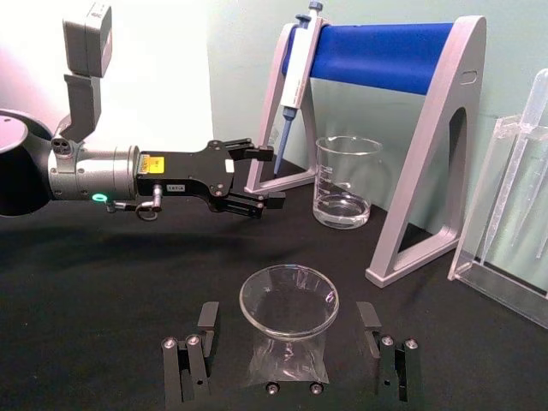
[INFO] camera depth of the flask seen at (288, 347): 13.7 cm
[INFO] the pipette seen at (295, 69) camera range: 45.8 cm
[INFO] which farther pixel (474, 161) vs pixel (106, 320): pixel (474, 161)
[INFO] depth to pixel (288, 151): 75.0 cm
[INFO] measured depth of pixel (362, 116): 55.3 cm
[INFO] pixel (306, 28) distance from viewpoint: 43.9 cm
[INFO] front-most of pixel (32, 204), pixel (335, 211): pixel (32, 204)
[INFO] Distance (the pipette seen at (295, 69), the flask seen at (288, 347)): 40.4 cm
